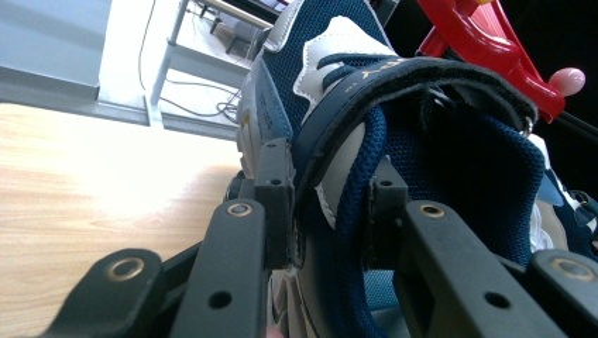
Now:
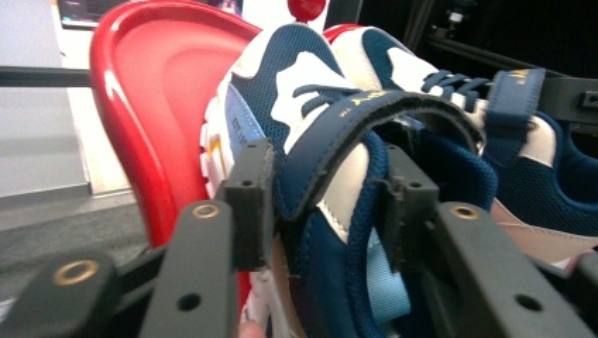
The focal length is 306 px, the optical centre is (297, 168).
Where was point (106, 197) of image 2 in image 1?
[110, 107]
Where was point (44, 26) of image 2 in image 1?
out of view
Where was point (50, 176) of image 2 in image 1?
[64, 66]
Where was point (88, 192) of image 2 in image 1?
[94, 95]
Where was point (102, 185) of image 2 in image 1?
[107, 96]
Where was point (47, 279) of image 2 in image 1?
on the gripper
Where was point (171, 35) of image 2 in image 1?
out of view
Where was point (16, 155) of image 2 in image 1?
[41, 32]
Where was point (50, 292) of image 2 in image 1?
on the gripper
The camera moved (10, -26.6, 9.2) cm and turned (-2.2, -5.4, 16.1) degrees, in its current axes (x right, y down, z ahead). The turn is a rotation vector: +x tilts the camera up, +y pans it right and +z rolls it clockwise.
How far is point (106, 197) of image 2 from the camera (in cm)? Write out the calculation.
Match in image 1: (110, 107)
Lens distortion: small
Without the rotation = (110, 107) rotated by (2.2, 5.4, -16.1) degrees = (136, 146)
Parallax in y = 146 - 197 = -51 px
Pixels from centre = 146 - 168 = -22 px
Depth = (focal length * move down - pixels from centre * move ahead) / parallax = (306 * (-26.6) - (-22) * 9.2) / (-51) = (-8139.6 - (-202.4)) / (-51) = -7937.2 / (-51) = 155.6 cm
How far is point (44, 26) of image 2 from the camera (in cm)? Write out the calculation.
Match in image 1: out of view, so can't triangulate
Estimated depth ~ 110.4 cm
